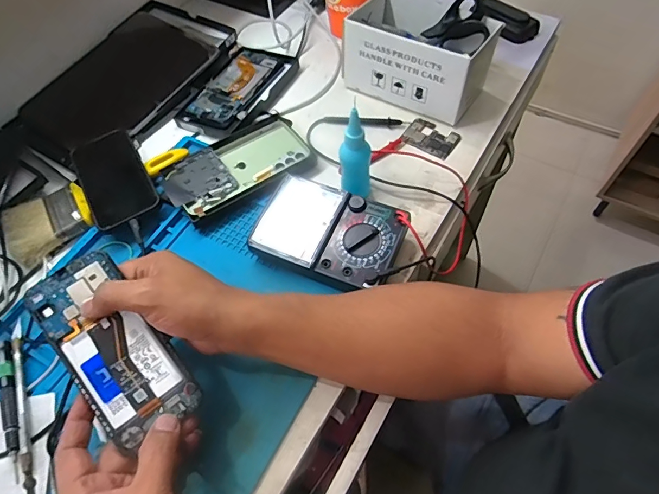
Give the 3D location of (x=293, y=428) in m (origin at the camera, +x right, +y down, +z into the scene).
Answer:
(-0.032, 0.165, 0.394)

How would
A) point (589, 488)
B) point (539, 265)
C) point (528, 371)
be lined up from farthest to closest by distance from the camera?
1. point (539, 265)
2. point (528, 371)
3. point (589, 488)

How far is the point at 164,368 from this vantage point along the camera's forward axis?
35.7 centimetres

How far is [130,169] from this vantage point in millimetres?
521

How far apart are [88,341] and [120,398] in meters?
0.05

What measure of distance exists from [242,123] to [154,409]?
391 millimetres

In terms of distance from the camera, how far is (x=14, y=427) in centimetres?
39.0

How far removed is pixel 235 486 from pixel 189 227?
278mm

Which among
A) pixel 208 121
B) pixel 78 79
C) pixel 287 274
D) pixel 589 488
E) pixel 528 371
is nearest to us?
pixel 589 488

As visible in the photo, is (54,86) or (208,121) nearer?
(208,121)

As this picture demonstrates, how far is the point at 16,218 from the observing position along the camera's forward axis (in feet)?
1.66

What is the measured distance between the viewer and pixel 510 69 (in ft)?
2.06

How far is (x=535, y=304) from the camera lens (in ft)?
1.16

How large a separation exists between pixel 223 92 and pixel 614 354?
1.827ft

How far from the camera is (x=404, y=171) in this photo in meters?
0.54

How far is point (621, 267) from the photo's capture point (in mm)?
1252

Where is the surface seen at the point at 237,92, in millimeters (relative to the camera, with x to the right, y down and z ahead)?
(-131, -220, 617)

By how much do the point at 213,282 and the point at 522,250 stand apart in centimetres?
111.4

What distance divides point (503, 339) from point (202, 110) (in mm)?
481

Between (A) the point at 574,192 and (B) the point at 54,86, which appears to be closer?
(B) the point at 54,86

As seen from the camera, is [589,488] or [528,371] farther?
[528,371]

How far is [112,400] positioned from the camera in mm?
344

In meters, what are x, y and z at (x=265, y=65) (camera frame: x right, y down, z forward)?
(-0.096, -0.272, 0.649)
